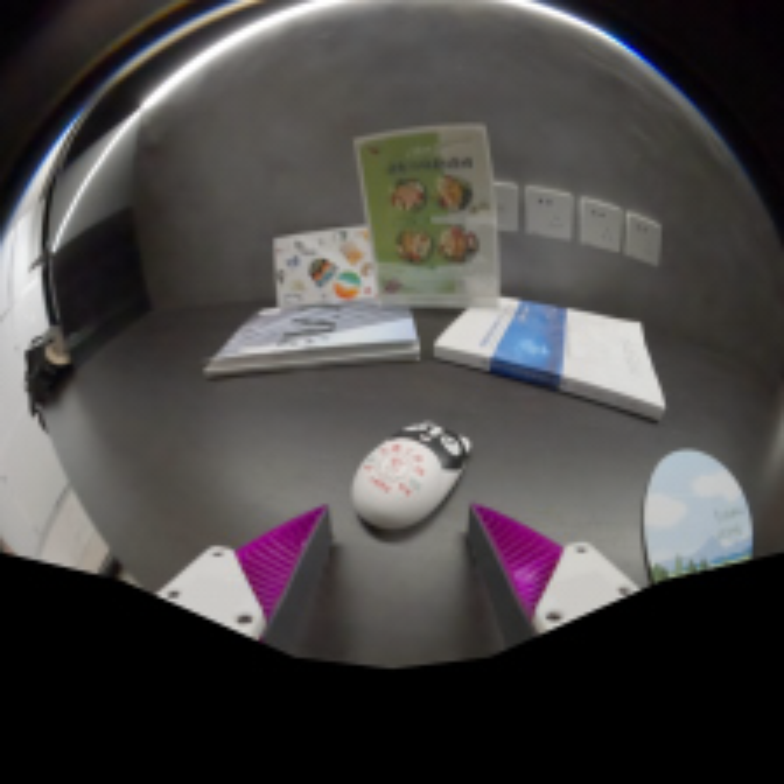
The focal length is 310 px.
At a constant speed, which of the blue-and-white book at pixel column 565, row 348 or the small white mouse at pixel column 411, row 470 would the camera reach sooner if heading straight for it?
The small white mouse.

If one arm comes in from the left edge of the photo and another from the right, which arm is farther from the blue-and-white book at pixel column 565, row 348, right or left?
Left.

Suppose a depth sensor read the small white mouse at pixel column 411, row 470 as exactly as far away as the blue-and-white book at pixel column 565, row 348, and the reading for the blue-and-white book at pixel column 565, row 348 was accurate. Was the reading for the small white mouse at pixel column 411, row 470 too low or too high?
Too high.

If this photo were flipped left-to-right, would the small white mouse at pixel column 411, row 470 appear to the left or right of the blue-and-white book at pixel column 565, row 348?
Right.

